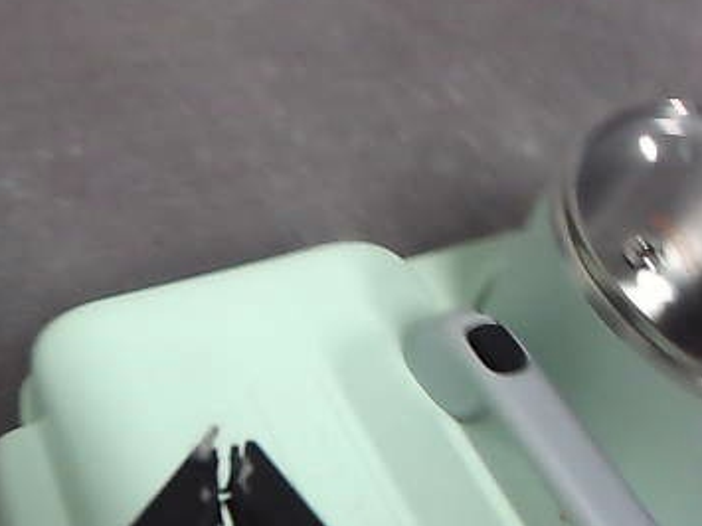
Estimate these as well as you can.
(1) In this wrist-cam shot, is the lid right of the fingers? Return JSON.
Solution: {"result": true}
(2) How far in front of the end effector tip, along its axis, is the lid? Measure in centimetres. Return JSON.
Solution: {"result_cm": 27.0}
